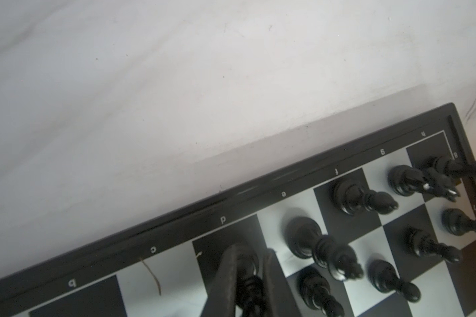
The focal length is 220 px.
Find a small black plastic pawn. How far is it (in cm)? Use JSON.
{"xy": [316, 295], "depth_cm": 11.4}
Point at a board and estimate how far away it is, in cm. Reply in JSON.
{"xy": [125, 288], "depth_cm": 10.4}
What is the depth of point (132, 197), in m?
0.128
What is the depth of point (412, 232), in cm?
13.9
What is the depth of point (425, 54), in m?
0.188
